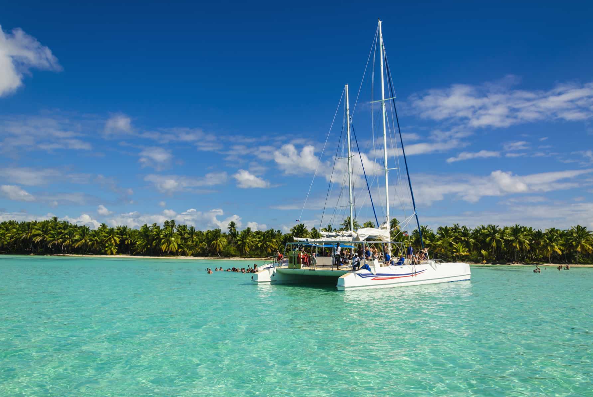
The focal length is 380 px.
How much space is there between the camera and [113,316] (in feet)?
52.4

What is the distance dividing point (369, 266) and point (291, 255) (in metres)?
6.64

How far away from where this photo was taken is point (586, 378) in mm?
8851

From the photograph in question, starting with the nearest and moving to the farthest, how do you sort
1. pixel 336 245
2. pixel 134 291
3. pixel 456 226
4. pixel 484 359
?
pixel 484 359 < pixel 134 291 < pixel 336 245 < pixel 456 226

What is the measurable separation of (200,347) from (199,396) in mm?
3604

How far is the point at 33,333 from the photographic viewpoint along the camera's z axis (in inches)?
500

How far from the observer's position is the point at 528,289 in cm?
2897

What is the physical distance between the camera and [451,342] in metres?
11.9

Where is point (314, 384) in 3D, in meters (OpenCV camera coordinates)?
(0.39, 4.02, 8.32)

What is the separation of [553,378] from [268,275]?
21574mm

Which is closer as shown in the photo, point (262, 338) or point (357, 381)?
point (357, 381)

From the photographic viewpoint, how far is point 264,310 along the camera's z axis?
17.4m

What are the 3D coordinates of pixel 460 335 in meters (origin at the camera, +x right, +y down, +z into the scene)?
(5.47, 4.56, 12.88)

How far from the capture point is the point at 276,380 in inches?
340

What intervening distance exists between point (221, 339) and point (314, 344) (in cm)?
295

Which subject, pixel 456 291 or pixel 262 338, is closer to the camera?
pixel 262 338

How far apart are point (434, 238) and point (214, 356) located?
6925 centimetres

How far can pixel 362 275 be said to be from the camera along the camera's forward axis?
78.0 ft

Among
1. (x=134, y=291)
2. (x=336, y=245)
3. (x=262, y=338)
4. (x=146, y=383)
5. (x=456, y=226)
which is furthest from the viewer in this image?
(x=456, y=226)

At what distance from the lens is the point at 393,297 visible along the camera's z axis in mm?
21749

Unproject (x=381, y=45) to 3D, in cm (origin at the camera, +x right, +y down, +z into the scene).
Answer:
(680, -1216, 3071)

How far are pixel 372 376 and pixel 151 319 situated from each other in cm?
994

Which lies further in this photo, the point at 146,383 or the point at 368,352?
the point at 368,352
